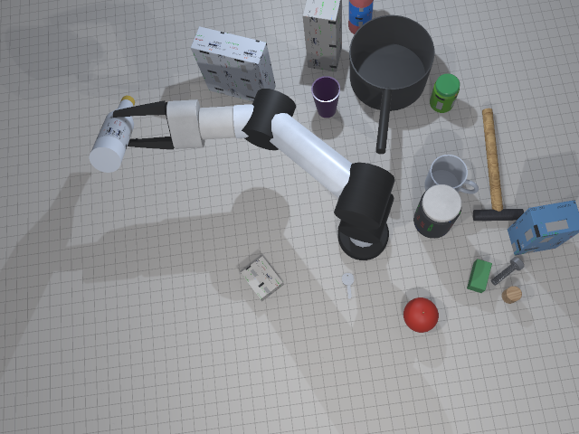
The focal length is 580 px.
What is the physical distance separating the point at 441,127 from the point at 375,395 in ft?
2.152

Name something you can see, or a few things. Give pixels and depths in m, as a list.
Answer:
- jar (437,211): 1.218 m
- box (261,278): 1.320 m
- bottle (112,139): 1.150 m
- pot (390,65): 1.478 m

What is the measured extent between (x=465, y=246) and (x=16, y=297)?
1.059 meters

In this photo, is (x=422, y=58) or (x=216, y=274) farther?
(x=422, y=58)

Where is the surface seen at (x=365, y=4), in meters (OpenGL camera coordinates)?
(0.182, 0.511, -1.396)

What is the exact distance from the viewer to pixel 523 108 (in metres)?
1.419

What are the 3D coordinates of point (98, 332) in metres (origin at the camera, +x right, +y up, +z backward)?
(-0.440, -0.265, -1.350)

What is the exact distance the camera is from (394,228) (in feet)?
4.462

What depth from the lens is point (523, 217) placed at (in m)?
1.220

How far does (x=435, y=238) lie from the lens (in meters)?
1.337

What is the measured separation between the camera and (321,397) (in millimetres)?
1266

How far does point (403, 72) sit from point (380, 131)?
26.9 centimetres

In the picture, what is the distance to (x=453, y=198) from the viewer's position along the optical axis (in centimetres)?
122.3

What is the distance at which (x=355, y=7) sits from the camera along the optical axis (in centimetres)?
141.1

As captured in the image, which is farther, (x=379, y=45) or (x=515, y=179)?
(x=379, y=45)

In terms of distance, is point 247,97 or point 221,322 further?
point 247,97

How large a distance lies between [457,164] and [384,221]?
0.289 metres

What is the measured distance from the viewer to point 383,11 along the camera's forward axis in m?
1.530
